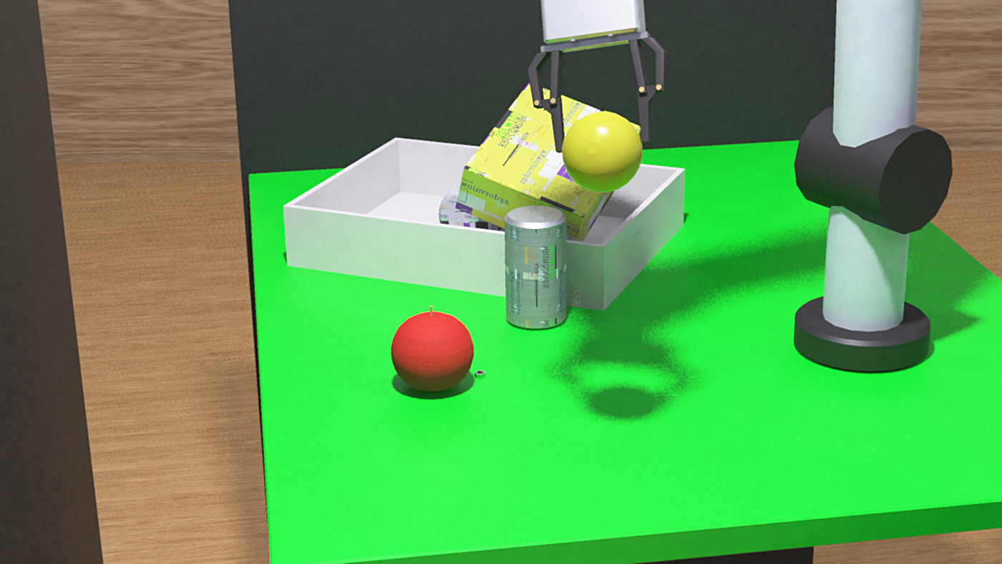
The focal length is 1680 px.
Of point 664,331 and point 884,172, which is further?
point 664,331

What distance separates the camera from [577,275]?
185.5 centimetres

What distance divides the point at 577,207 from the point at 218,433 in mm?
1907

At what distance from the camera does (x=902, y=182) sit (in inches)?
64.03

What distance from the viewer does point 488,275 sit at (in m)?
1.899

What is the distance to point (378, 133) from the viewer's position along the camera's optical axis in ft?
7.710

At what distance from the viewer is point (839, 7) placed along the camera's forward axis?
1613 millimetres

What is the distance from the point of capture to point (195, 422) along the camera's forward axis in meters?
3.641

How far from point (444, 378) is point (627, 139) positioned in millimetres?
338

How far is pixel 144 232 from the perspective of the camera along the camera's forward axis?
4.798 metres

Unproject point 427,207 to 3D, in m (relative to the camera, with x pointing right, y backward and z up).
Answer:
(-0.096, -2.185, 0.096)

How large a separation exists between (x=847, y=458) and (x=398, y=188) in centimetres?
89.8

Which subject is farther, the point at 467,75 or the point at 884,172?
the point at 467,75

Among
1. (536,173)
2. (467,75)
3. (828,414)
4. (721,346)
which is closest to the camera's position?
(828,414)

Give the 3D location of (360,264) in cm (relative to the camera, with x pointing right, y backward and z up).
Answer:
(-16.4, -196.2, 2.1)

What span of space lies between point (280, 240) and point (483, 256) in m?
0.321

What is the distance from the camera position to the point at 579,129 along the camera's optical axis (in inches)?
56.69

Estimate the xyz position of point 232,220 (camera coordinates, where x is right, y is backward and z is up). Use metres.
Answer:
(-0.779, -4.879, 0.178)

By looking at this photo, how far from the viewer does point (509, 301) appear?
5.943 feet

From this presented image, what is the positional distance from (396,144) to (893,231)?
0.777 m

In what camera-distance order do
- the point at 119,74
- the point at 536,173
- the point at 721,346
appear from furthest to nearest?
the point at 119,74 → the point at 536,173 → the point at 721,346

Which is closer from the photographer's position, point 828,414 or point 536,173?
point 828,414

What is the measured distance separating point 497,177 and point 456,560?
600mm
